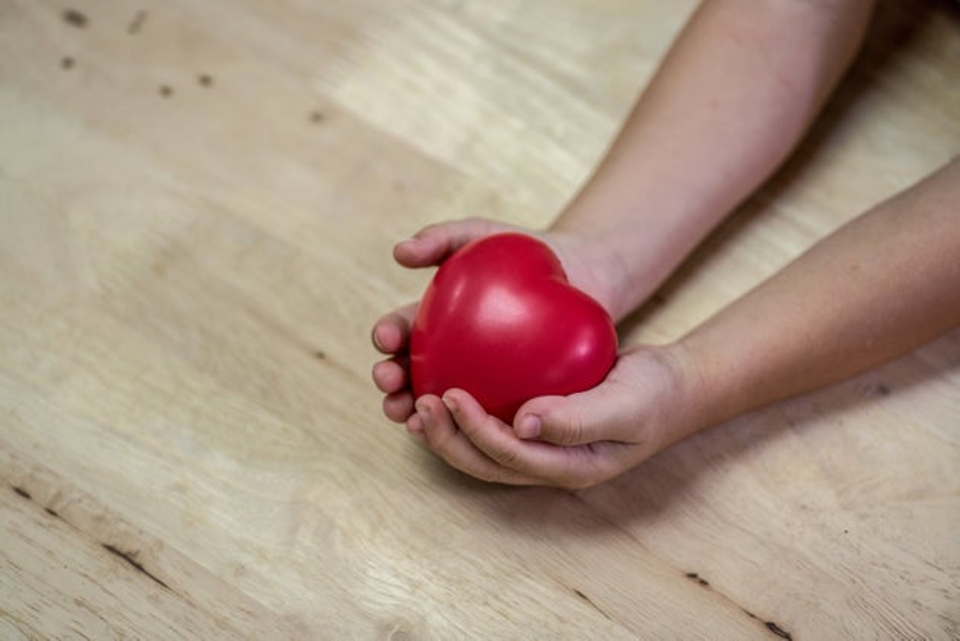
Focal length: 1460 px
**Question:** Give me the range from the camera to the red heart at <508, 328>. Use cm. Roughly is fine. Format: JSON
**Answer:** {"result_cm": 56}

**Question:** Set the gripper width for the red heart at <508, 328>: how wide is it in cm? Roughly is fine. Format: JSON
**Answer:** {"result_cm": 8}

